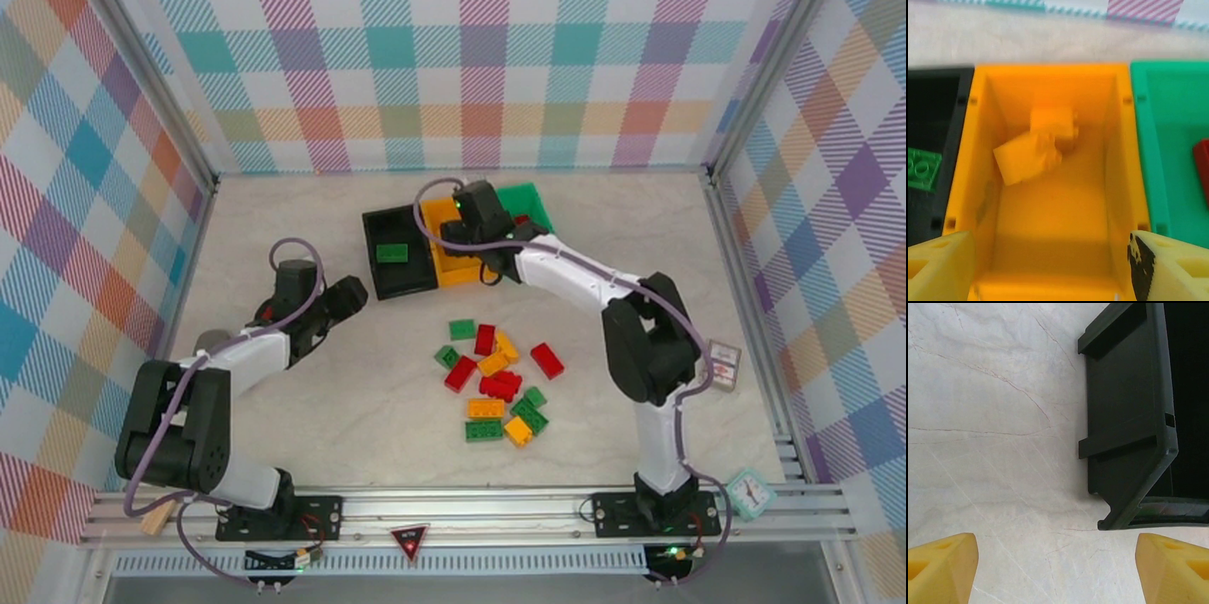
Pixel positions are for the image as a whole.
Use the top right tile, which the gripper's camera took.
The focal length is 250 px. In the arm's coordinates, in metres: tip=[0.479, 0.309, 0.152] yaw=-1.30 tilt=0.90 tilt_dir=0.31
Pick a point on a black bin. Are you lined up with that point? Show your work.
Black bin: pixel (911, 74)
Spot straight below the gripper: (1058, 257)
Gap right in the image ≈ -0.114 m
Gap up in the image ≈ 0.133 m
Image right, in the arm's axes = (cos(yaw), sin(yaw)) = (cos(-1.30), sin(-1.30)) = (0.267, -0.964)
Image up, in the arm's axes = (-sin(yaw), cos(yaw)) = (0.964, 0.267)
Move = gap right × image right + gap up × image up = -0.114 × (0.267, -0.964) + 0.133 × (0.964, 0.267) = (0.098, 0.145) m
Goal = tip + move = (0.479, 0.309) + (0.098, 0.145) = (0.577, 0.454) m
Length of the move = √(0.098² + 0.145²) = 0.175 m
Lined up (within 0.02 m)? 0.175 ≥ 0.02, so no
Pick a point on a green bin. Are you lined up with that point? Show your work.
Green bin: pixel (1176, 113)
Spot straight below the gripper: (1058, 257)
Gap right in the image ≈ 0.113 m
Gap up in the image ≈ 0.121 m
Image right, in the arm's axes = (cos(yaw), sin(yaw)) = (cos(-1.30), sin(-1.30)) = (0.267, -0.964)
Image up, in the arm's axes = (-sin(yaw), cos(yaw)) = (0.964, 0.267)
Move = gap right × image right + gap up × image up = 0.113 × (0.267, -0.964) + 0.121 × (0.964, 0.267) = (0.147, -0.077) m
Goal = tip + move = (0.479, 0.309) + (0.147, -0.077) = (0.626, 0.232) m
Length of the move = √(0.147² + (-0.077)²) = 0.166 m
Lined up (within 0.02 m)? 0.166 ≥ 0.02, so no
